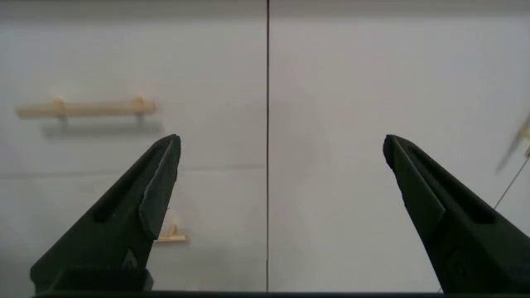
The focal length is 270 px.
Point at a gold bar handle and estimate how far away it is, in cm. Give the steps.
Pixel: (61, 108)
Endpoints: (16, 109), (153, 104)
Apparent size = sqrt((153 - 16)^2 + (109 - 104)^2) = 137 px
Physical size: about 15.0 cm
Distance = focal length * physical size / apparent size = 270 * 15.0 / 137 = 29.6 cm
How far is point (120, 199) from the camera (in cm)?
8.7
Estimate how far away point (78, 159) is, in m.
0.35
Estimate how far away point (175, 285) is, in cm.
57.5
